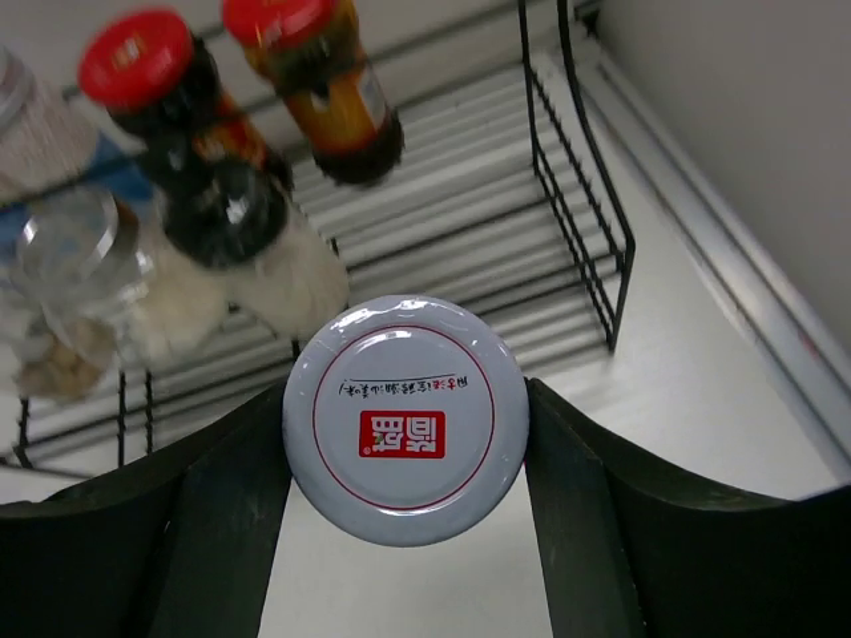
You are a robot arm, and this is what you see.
How far into the scene is the white lid at (406, 406), counting from the camera?
(A) 2.4 in
(B) 5.0 in

B

Can you estimate how wide the white lid at (406, 406) actually is?
(A) 3.4 in
(B) 5.0 in
(C) 2.3 in
(D) 1.6 in

C

what is distance of the rack at (488, 219) to the camera
(A) 19.6 in
(B) 10.2 in
(C) 5.3 in
(D) 2.7 in

A

Length of the straight line joining the white lid at (406, 406) and the rack at (488, 219)?
(A) 15.5 in
(B) 4.6 in
(C) 10.3 in
(D) 6.9 in

A

